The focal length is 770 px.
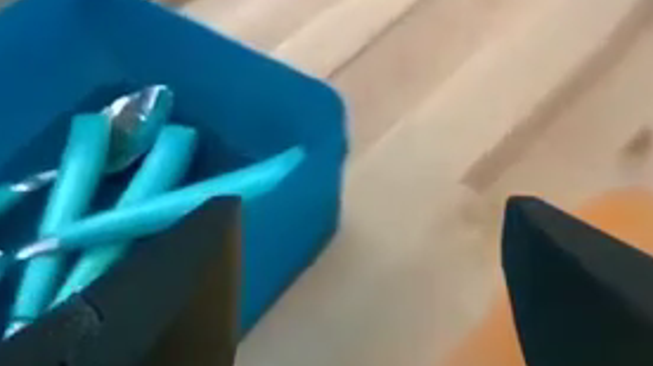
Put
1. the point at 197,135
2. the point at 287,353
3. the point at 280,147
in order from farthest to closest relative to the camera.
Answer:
the point at 197,135
the point at 280,147
the point at 287,353

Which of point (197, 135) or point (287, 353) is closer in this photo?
point (287, 353)

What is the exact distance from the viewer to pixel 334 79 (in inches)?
15.45

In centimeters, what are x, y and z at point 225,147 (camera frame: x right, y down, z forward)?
(-4.8, -1.8, 36.4)

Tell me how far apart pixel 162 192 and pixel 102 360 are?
0.29 meters

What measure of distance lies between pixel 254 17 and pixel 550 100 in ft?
0.56

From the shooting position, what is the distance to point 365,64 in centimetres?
39.6

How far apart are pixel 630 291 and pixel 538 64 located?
1.045ft

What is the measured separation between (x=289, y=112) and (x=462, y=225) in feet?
0.28

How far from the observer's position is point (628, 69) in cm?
37.1

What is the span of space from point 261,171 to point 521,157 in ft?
0.39

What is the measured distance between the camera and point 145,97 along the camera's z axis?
1.193 feet

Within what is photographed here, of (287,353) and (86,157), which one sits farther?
(86,157)

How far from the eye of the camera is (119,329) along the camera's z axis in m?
0.07

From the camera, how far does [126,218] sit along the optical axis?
0.32 metres

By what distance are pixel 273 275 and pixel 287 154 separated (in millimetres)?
52

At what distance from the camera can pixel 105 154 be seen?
36.0 centimetres

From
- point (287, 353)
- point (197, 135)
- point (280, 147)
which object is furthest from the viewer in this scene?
point (197, 135)

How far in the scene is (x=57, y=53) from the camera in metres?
0.38

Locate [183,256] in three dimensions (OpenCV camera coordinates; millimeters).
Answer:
(-16, 8, 85)

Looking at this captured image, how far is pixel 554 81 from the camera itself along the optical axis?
0.37 meters

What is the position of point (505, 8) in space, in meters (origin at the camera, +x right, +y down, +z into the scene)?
(0.096, -0.095, 0.409)
